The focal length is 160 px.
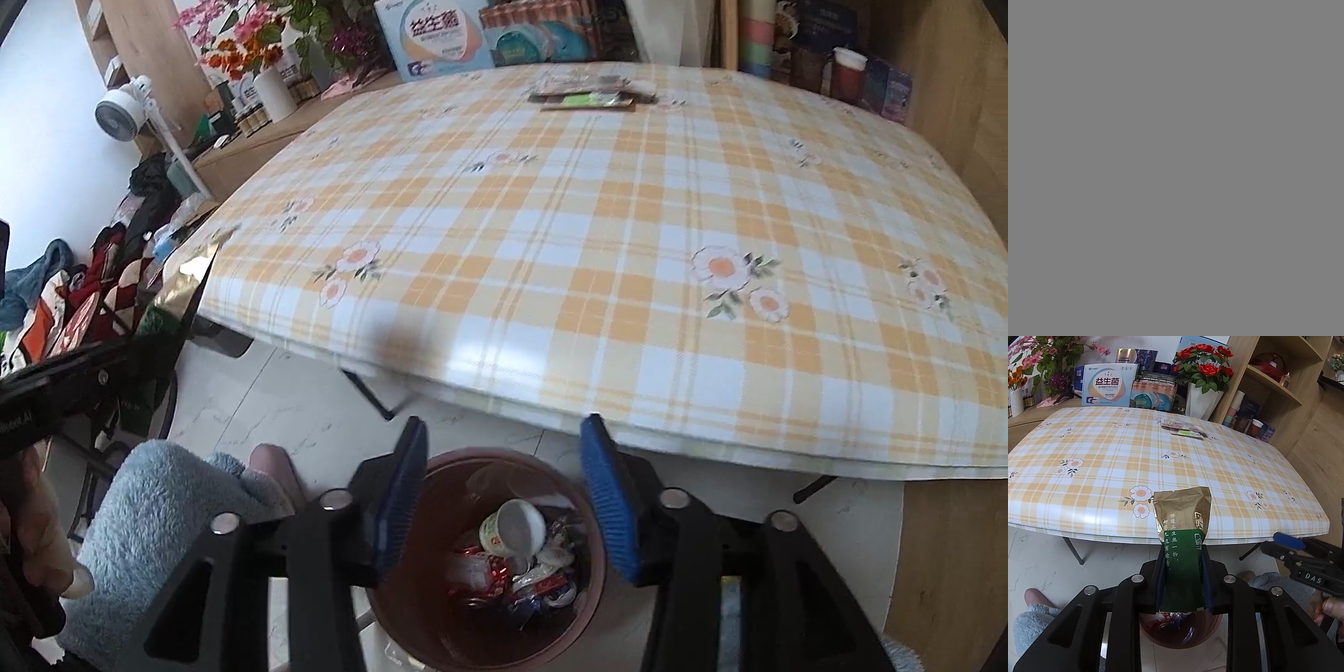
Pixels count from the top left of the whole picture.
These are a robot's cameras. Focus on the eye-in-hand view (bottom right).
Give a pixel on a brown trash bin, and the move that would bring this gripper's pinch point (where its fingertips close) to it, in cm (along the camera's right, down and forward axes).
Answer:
(1210, 628), offset (8.8, 31.7, 21.4)

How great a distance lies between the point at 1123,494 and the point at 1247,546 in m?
0.847

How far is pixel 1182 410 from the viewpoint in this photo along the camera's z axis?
771 mm

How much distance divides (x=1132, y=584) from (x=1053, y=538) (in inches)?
32.18

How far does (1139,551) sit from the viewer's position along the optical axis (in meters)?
0.716

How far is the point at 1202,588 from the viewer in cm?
9.3

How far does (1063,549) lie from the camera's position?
60.2cm

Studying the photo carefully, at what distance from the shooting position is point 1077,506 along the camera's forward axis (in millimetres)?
230

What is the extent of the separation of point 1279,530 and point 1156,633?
0.524m

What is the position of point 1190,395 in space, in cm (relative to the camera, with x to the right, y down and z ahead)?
(6.0, -52.0, 62.9)

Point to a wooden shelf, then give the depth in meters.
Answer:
[1274,388], 0.601 meters

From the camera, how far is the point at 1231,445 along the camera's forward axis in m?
0.544

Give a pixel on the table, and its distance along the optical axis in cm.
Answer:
(1132, 460), 33.9 cm

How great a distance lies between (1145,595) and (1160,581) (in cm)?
1.3

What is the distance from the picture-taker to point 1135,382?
527 mm

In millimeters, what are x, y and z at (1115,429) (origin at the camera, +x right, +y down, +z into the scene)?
(-185, -228, 424)

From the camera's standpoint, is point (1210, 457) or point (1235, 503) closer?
point (1235, 503)

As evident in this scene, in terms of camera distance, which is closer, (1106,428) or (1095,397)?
(1106,428)

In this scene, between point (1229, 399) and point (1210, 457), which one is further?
point (1229, 399)

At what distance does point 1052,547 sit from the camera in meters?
0.586
